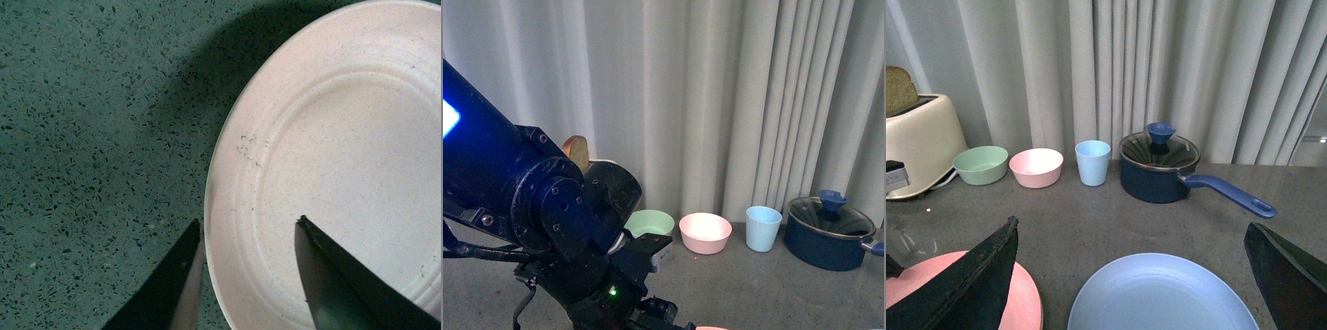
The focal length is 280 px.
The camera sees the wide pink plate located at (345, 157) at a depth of 17.0 cm.
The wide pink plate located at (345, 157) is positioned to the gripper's right.
